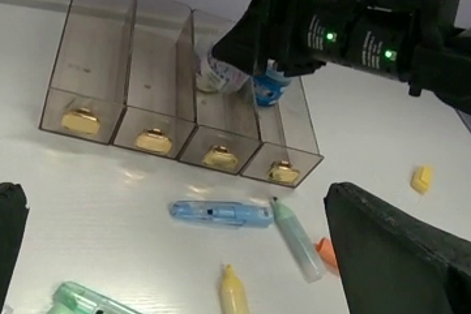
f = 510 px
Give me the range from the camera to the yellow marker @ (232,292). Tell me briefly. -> Estimated at 49.3cm.
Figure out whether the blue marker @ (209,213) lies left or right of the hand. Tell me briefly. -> Confirmed: right.
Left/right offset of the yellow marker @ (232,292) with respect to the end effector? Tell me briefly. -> Approximately 4.4cm to the right.
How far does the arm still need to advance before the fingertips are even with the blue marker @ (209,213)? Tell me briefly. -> Estimated 20.0cm.
